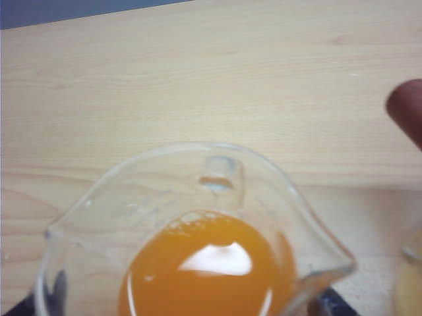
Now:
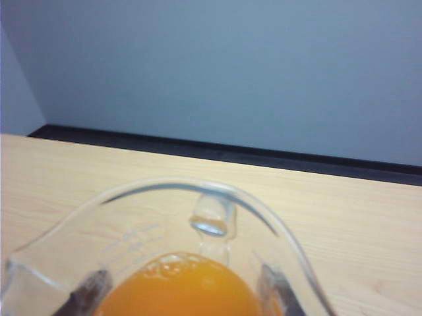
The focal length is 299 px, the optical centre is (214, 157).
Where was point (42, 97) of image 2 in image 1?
out of view
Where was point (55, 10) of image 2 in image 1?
out of view
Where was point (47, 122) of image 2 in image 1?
out of view
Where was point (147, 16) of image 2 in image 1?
out of view
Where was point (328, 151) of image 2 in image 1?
hidden
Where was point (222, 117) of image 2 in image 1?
hidden
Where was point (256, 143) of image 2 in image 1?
hidden
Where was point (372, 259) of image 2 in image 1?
[327, 26]
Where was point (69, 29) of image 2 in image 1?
out of view
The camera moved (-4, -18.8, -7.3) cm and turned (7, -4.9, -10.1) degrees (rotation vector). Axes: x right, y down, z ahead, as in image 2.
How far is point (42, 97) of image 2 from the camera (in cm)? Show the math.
In image 1: out of view, so can't triangulate
Estimated depth ~ 206.8 cm
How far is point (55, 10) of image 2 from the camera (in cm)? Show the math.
In image 1: out of view, so can't triangulate
Estimated depth ~ 159.3 cm
